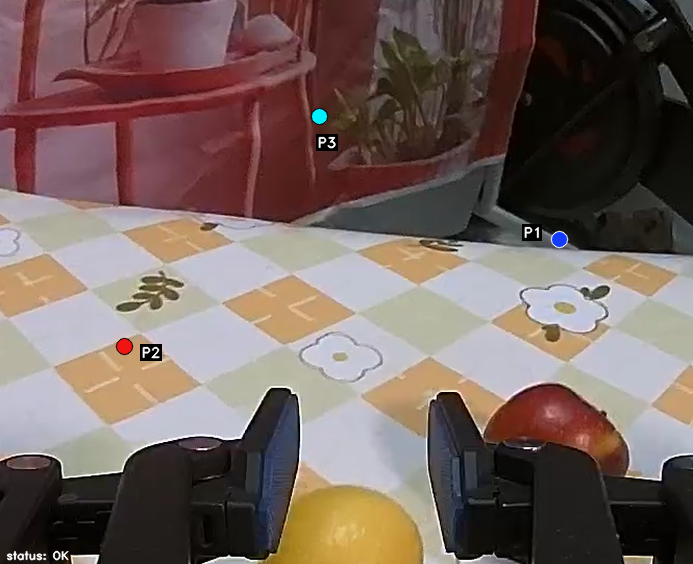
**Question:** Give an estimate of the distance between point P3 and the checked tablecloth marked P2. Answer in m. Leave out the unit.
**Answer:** 0.727

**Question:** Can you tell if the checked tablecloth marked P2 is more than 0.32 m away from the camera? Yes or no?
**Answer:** Yes

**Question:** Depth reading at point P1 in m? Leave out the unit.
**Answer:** 1.430

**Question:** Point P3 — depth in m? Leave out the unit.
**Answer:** 1.076

